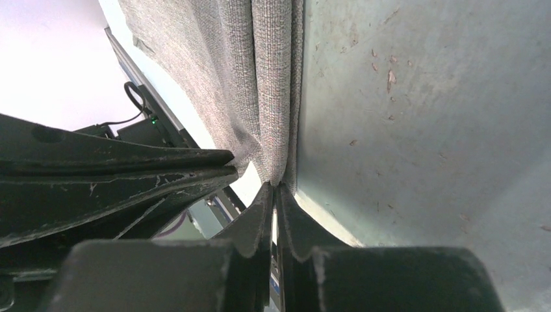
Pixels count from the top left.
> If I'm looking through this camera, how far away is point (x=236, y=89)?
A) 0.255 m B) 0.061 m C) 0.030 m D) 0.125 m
D
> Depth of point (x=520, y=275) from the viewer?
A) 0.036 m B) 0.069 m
B
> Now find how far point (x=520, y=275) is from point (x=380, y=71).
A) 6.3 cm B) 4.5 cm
A
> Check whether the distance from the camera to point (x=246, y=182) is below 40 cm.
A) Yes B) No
A
